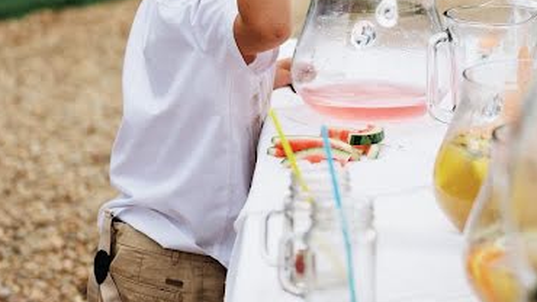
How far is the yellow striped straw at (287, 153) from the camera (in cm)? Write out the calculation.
Edges: (271, 109), (309, 200)
Physical span ≈ 14.7 cm
Span in the image = √((309 - 271)² + (200 - 109)²) = 99 px
Focal length ≈ 1320 px
Distance = focal length × physical span / span in the image = 1320 × 14.7 / 99 = 196.0 cm
